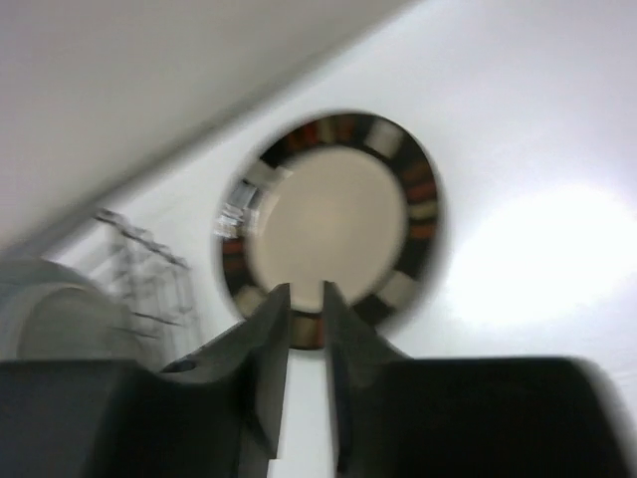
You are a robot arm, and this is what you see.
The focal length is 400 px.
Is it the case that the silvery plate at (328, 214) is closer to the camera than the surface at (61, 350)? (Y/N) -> N.
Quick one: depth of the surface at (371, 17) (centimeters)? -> 43.2 cm.
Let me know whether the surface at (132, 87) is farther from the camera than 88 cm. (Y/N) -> N.
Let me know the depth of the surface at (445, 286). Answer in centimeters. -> 30.4 cm.
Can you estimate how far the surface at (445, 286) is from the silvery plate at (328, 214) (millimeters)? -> 123 mm.
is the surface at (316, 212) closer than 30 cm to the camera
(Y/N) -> N.
